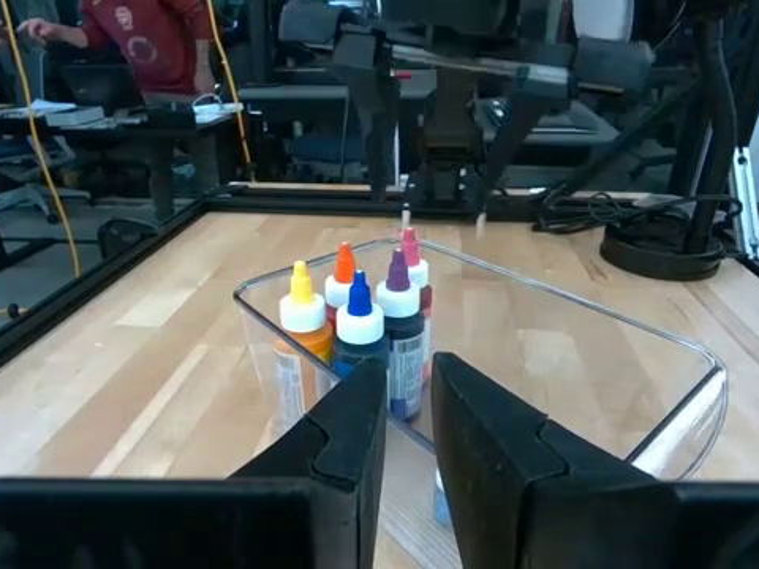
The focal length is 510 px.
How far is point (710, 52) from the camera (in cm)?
48.3
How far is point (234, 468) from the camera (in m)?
0.317
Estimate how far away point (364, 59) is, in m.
0.259
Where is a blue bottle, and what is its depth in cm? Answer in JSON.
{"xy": [362, 342], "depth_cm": 29.0}
